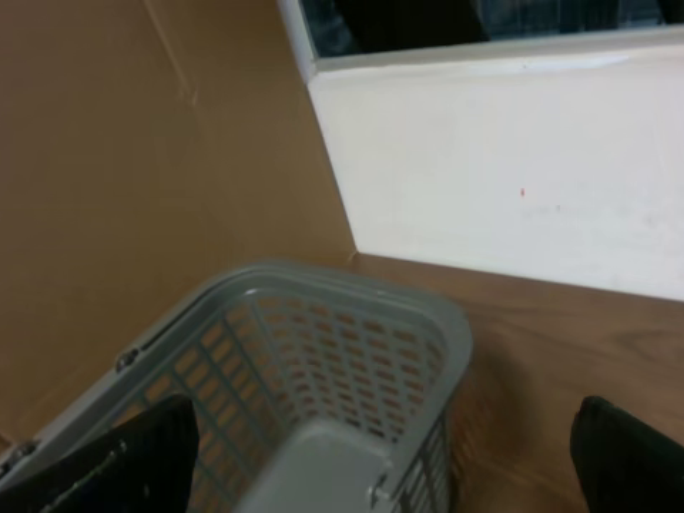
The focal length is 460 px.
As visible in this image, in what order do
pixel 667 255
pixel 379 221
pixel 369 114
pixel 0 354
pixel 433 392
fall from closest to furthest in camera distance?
pixel 433 392, pixel 0 354, pixel 667 255, pixel 369 114, pixel 379 221

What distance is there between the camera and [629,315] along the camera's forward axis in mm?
653

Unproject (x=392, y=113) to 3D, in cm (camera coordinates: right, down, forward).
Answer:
(8.2, -22.8, 73.2)

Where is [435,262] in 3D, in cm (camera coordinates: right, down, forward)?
(18.0, 1.2, 87.5)

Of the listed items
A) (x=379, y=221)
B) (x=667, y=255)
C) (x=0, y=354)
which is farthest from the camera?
(x=379, y=221)

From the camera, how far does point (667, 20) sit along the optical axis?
1.659 ft

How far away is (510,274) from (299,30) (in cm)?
53.8

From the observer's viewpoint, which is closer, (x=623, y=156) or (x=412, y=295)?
(x=412, y=295)

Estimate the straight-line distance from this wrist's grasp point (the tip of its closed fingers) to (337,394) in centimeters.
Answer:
48.5

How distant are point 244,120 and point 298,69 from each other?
15.0 cm

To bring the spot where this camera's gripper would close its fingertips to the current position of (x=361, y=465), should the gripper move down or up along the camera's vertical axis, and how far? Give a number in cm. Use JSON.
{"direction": "down", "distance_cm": 21.8}

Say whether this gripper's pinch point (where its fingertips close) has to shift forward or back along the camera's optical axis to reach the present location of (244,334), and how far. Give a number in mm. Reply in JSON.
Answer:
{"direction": "forward", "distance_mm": 433}

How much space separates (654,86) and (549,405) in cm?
41.3

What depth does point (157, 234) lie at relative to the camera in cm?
59.5

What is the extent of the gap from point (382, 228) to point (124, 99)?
497mm

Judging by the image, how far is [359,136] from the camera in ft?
2.60

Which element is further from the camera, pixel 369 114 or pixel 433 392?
pixel 369 114

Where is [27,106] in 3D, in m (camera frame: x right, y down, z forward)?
(-0.297, -0.143, 0.463)

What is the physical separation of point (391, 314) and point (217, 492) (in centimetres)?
29.7

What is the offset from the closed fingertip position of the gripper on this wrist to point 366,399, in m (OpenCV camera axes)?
(0.022, 0.130, 0.435)

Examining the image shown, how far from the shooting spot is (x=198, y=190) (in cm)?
63.4

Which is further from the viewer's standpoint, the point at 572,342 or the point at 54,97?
the point at 572,342

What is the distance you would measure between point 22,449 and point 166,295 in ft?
0.85

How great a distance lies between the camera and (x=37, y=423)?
512 mm

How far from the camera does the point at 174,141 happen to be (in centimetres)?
59.4

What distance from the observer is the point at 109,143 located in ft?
1.74

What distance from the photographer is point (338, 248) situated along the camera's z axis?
920 mm
